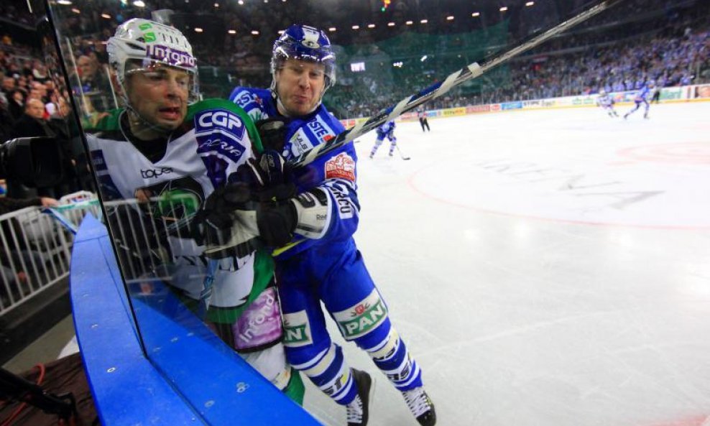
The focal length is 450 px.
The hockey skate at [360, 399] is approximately 0.3 ft in width.
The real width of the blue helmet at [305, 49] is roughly 0.8 ft.
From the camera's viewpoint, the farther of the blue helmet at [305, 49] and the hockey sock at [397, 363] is the hockey sock.
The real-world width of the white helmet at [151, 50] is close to 0.7 ft.
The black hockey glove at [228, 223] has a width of 0.7 ft.
